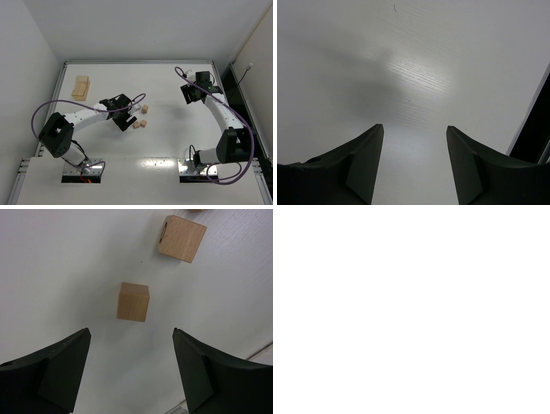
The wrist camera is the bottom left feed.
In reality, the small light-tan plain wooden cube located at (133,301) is 2.9 cm wide.
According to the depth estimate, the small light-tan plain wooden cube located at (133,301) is 16.0 cm from the camera.
